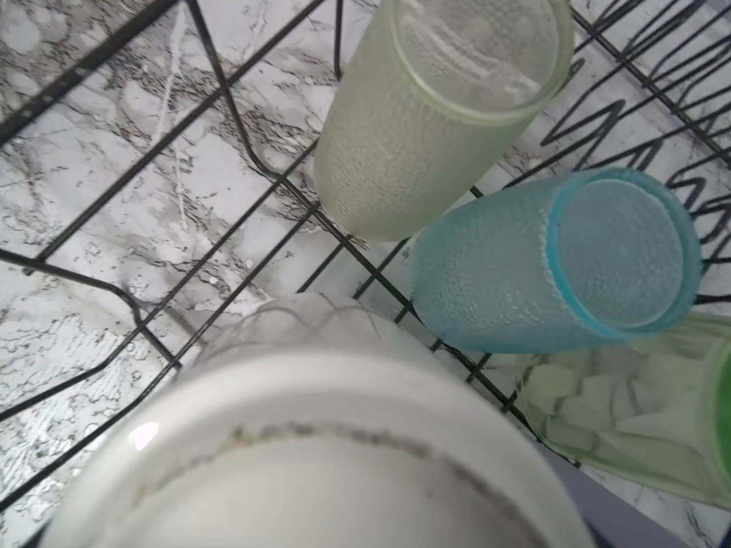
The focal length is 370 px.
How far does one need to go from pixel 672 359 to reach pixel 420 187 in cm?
11.2

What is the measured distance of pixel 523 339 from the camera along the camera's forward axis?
0.153m

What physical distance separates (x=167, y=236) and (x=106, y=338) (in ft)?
0.214

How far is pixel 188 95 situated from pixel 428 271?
185 millimetres

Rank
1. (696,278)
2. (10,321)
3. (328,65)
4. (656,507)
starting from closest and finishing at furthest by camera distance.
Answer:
(696,278)
(10,321)
(328,65)
(656,507)

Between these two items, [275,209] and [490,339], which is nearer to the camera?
[490,339]

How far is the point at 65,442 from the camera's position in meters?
0.186

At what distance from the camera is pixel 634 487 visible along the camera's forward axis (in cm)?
26.6

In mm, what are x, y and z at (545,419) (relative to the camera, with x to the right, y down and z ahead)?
(89, 68, 205)

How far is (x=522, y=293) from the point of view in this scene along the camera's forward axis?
0.448 feet

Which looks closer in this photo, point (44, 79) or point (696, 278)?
point (696, 278)

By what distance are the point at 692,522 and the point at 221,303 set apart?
12.70 inches

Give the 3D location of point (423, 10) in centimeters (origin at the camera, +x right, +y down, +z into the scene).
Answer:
(1.6, -7.1, 10.6)

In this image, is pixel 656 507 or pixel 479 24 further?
pixel 656 507

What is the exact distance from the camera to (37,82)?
0.200m

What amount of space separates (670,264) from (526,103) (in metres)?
0.072

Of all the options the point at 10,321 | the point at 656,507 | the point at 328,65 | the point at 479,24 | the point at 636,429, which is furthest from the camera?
the point at 656,507

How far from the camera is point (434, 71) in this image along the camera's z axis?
105 mm

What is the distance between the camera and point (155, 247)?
208 millimetres

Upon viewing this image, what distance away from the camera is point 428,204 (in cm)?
15.6

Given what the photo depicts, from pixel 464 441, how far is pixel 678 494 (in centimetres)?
14.2

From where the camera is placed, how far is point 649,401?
15.6cm

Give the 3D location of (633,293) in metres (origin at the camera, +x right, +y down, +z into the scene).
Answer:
(0.084, 0.005, 0.131)
